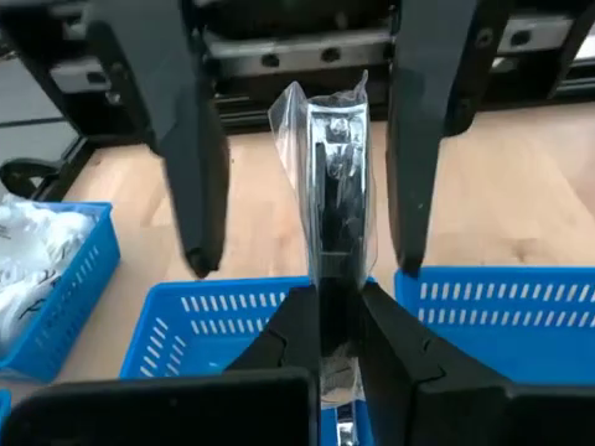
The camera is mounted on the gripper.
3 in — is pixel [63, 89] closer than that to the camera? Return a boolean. false
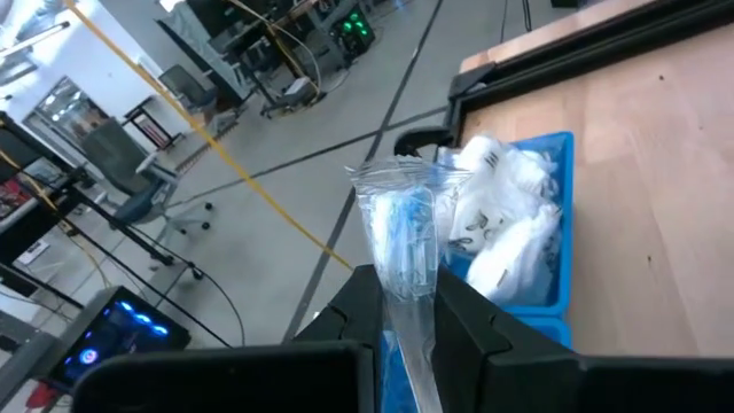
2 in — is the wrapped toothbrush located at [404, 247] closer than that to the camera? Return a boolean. false
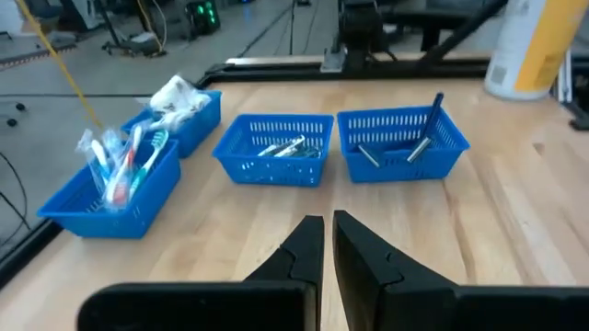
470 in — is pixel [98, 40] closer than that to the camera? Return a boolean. true
